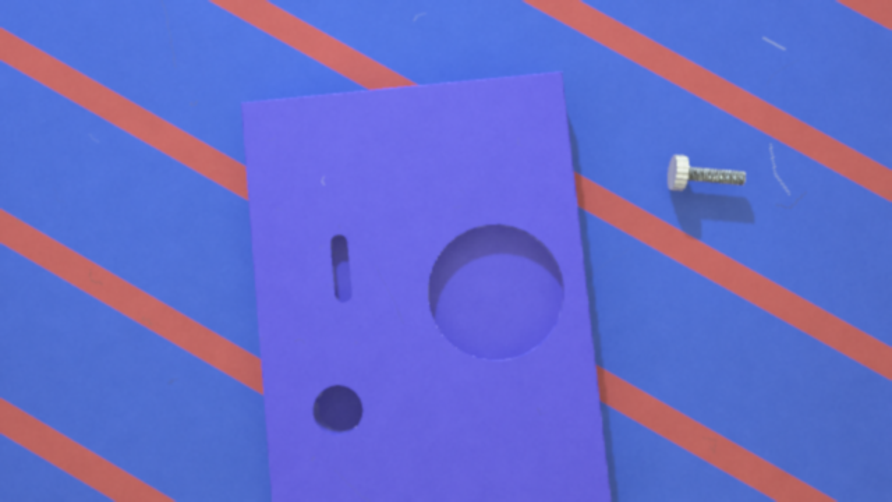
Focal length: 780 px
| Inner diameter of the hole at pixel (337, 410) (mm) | 16 |
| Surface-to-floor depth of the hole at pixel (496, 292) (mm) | 5 |
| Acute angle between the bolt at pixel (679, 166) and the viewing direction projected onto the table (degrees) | 84 |
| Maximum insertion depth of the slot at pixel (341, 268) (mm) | 5 |
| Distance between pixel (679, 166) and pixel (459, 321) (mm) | 91 |
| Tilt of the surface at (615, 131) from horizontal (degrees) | 0 |
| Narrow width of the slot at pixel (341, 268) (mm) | 6 |
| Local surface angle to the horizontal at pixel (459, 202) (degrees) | 0 |
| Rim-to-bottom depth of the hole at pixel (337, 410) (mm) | 12 |
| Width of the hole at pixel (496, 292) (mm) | 45 |
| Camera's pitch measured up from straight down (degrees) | 5 |
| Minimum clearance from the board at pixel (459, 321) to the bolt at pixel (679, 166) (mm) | 34 |
